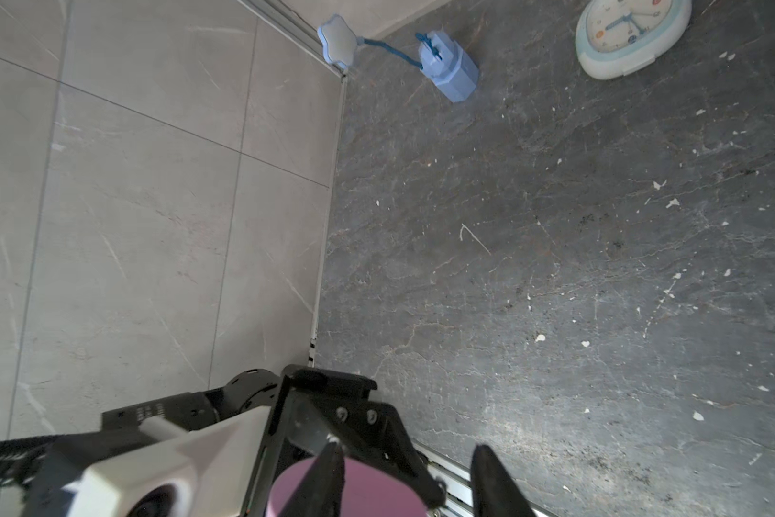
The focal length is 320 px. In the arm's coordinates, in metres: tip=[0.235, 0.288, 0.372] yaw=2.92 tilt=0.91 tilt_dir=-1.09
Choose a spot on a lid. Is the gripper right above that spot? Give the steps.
Lid: pixel (381, 505)
Going straight down, the gripper lands at: (606, 369)
Offset right in the picture ≈ -0.020 m
Offset up in the picture ≈ -0.021 m
Picture right, in the arm's axes = (cos(yaw), sin(yaw)) = (cos(2.92), sin(2.92)) = (-0.976, 0.220)
Picture up, in the arm's axes = (-sin(yaw), cos(yaw)) = (-0.220, -0.976)
Move = offset right × picture right + offset up × picture up = -0.020 × (-0.976, 0.220) + (-0.021) × (-0.220, -0.976) = (0.024, 0.016) m
New position = tip + move = (0.235, 0.288) + (0.024, 0.016) = (0.259, 0.304) m
Length of the move = √(0.024² + 0.016²) = 0.029 m
Lined up (within 0.02 m)? 0.029 ≥ 0.02, so no
